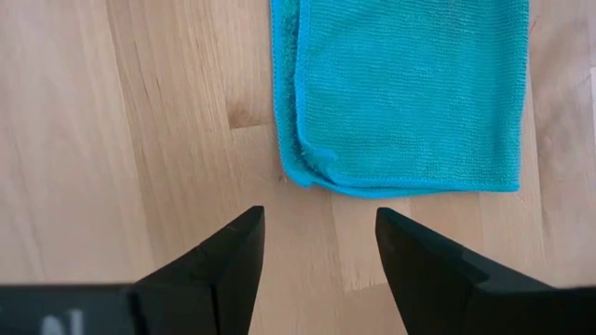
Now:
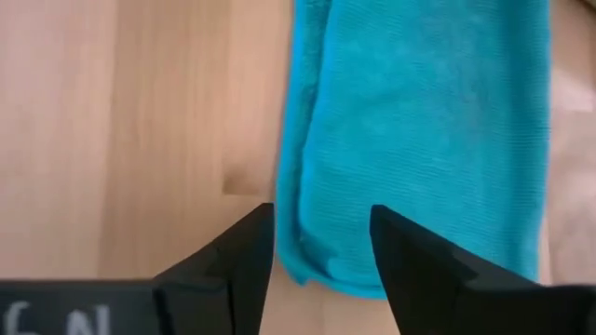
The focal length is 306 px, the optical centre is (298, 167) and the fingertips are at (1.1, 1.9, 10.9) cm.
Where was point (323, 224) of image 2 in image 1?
[320, 138]
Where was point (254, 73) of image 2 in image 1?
[238, 14]
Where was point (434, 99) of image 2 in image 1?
[413, 10]
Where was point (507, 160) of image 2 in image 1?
[490, 58]
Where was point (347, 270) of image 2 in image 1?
[347, 174]
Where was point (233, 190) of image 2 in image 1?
[238, 124]
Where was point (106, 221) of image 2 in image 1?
[140, 168]
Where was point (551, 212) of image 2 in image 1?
[536, 99]
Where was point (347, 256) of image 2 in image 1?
[346, 162]
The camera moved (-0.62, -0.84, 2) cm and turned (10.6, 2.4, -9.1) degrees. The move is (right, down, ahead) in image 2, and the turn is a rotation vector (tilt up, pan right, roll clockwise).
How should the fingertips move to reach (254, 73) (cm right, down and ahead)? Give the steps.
In image 1: (238, 14)
Lens distortion: small
With the camera's turn undone = (238, 14) rotated by (-10.6, -2.4, 9.1) degrees = (249, 71)
Parallax in x = 249 - 254 = -5 px, too small to triangulate
Estimated depth ≈ 14.2 cm
Right of the camera = (x - centre x) × depth / focal length = (254 - 298) × 14.2 / 306 = -2.0 cm
Down from the camera = (y - centre y) × depth / focal length = (73 - 167) × 14.2 / 306 = -4.4 cm
From the fingertips = (right, down, depth) - fingertips = (-2.0, -4.4, 14.2) - (1.1, 1.9, 10.9) = (-3.1, -6.3, 3.3) cm
Between the fingers? no
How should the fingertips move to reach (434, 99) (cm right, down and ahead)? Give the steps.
In image 1: (413, 10)
Lens distortion: small
With the camera's turn undone = (413, 10) rotated by (-10.6, -2.4, 9.1) degrees = (409, 95)
Parallax in x = 409 - 434 = -25 px
Pixels from centre = 409 - 298 = 111 px
Depth = (focal length × move right - pixels from centre × move ahead) / parallax = (306 × (-0.62) - 111 × 2) / (-25) = (-189.72 - 222) / (-25) = -411.72 / (-25) = 16.5 cm
Right of the camera = (x - centre x) × depth / focal length = (434 - 298) × 16.5 / 306 = 7.3 cm
Down from the camera = (y - centre y) × depth / focal length = (99 - 167) × 16.5 / 306 = -3.7 cm
From the fingertips = (right, down, depth) - fingertips = (7.3, -3.7, 16.5) - (1.1, 1.9, 10.9) = (6.2, -5.6, 5.6) cm
Between the fingers? no
